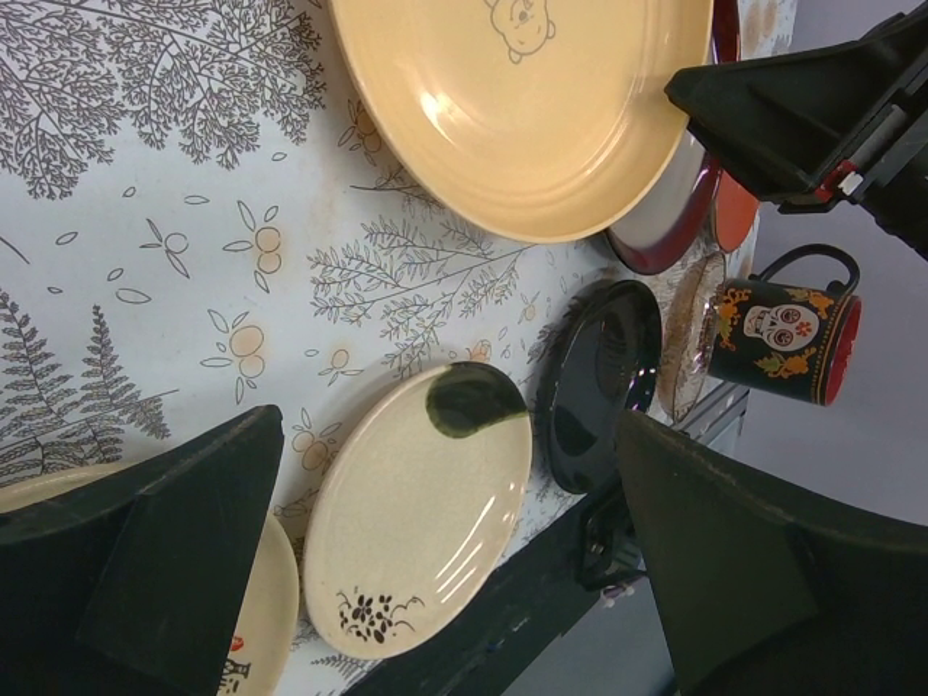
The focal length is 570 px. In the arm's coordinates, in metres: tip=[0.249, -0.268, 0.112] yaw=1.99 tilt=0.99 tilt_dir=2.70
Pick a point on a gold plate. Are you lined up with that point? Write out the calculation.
Gold plate: at (527, 109)
Going straight down, the gripper lands at: (259, 354)
Gap right in the picture ≈ 0.126 m
Gap up in the picture ≈ 0.091 m
Picture right, in the arm's axes = (cos(yaw), sin(yaw)) = (cos(1.99), sin(1.99)) = (-0.407, 0.913)
Picture up, in the arm's axes = (-sin(yaw), cos(yaw)) = (-0.913, -0.407)
Move = gap right · picture right + gap up · picture up = 0.126 · (-0.407, 0.913) + 0.091 · (-0.913, -0.407) = (-0.134, 0.078) m
Goal = tip + move = (0.249, -0.268) + (-0.134, 0.078) = (0.115, -0.190) m
Length of the move = √((-0.134)² + 0.078²) = 0.155 m
Lined up (within 0.02 m)? 0.155 ≥ 0.02, so no
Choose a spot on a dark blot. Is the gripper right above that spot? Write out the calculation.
Dark blot: at (471, 398)
Going straight down, the gripper lands at: (259, 354)
Gap right in the picture ≈ 0.106 m
Gap up in the picture ≈ -0.045 m
Picture right, in the arm's axes = (cos(yaw), sin(yaw)) = (cos(1.99), sin(1.99)) = (-0.407, 0.913)
Picture up, in the arm's axes = (-sin(yaw), cos(yaw)) = (-0.913, -0.407)
Move = gap right · picture right + gap up · picture up = 0.106 · (-0.407, 0.913) + (-0.045) · (-0.913, -0.407) = (-0.002, 0.115) m
Goal = tip + move = (0.249, -0.268) + (-0.002, 0.115) = (0.247, -0.153) m
Length of the move = √((-0.002)² + 0.115²) = 0.115 m
Lined up (within 0.02 m)? 0.115 ≥ 0.02, so no
